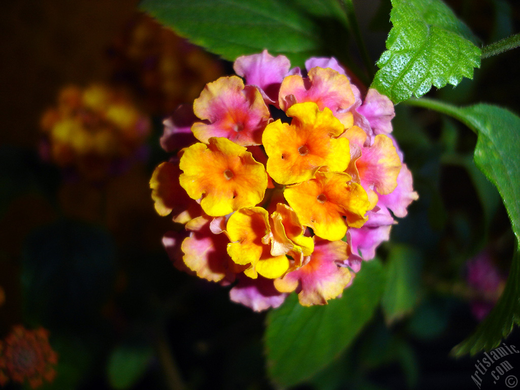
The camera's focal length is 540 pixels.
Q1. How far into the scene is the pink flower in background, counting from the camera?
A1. The camera's distance to the pink flower in background comes out to 120 mm.

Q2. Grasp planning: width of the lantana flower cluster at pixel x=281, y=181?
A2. Edge to edge, the lantana flower cluster at pixel x=281, y=181 spans 28 mm.

